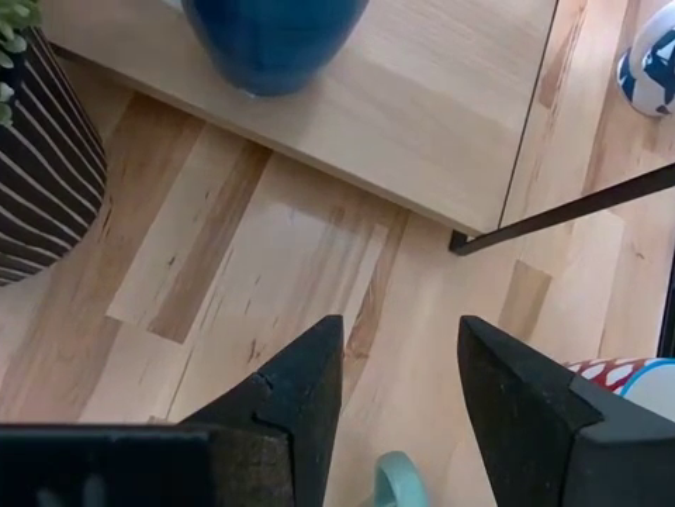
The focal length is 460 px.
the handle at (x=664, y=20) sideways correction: right 20.9 cm
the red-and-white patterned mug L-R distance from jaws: right 13.6 cm
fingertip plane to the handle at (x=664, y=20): 27.6 cm
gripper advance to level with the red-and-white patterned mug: 8.7 cm
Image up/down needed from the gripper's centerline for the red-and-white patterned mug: down
